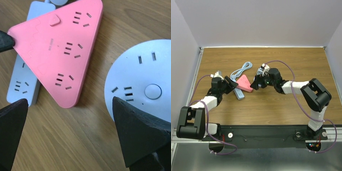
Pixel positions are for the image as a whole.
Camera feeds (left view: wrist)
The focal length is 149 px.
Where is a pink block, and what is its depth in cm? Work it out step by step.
Location: (63, 47)
Opposite edges: (52, 11), (82, 86)
Size in pixels = √((82 - 52)² + (86 - 11)²) = 81 px
True size ≈ 10.7 cm
Distance = focal length × true size / size in pixels = 149 × 10.7 / 81 = 19.7 cm
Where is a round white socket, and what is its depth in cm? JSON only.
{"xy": [153, 88], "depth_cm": 13.6}
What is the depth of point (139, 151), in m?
0.087
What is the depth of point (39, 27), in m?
0.197
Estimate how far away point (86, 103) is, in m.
0.207
